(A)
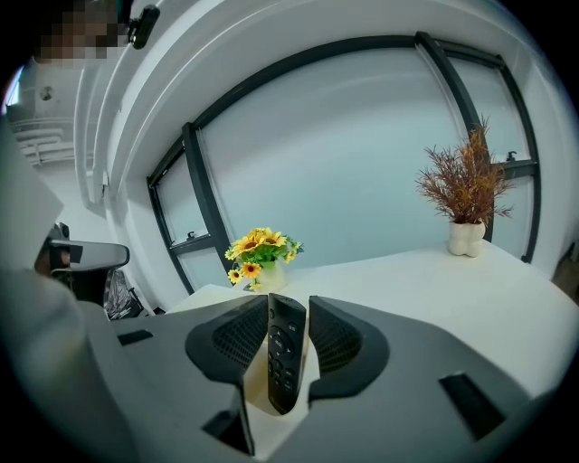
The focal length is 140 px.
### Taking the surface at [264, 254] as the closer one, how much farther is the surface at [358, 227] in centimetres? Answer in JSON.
{"value_cm": 33.6}

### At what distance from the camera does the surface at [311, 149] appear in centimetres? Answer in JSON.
{"value_cm": 62.0}

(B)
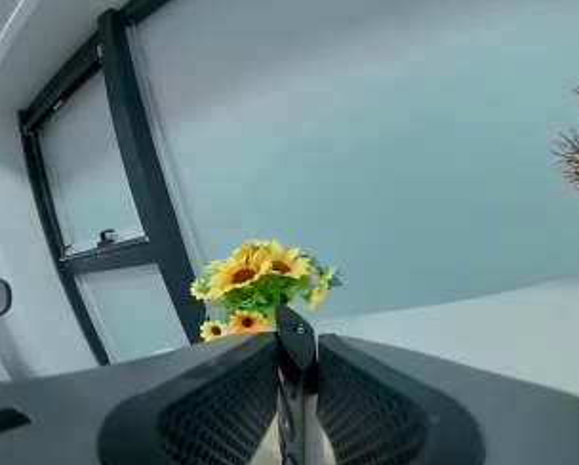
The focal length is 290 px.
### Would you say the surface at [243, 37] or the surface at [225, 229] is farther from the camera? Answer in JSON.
{"value": "surface at [225, 229]"}

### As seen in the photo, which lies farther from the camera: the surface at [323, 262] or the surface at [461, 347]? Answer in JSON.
{"value": "surface at [323, 262]"}

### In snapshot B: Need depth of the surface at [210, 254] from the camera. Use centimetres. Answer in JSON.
{"value_cm": 99.9}

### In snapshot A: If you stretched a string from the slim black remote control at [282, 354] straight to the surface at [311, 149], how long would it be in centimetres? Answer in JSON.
{"value_cm": 74.7}

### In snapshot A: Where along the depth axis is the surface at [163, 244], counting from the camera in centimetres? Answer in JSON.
{"value_cm": 117.5}

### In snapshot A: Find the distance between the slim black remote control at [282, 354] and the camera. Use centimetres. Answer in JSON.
{"value_cm": 10.5}

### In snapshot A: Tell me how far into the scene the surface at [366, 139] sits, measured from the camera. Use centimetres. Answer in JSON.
{"value_cm": 52.5}

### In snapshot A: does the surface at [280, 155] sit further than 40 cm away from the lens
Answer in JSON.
{"value": true}

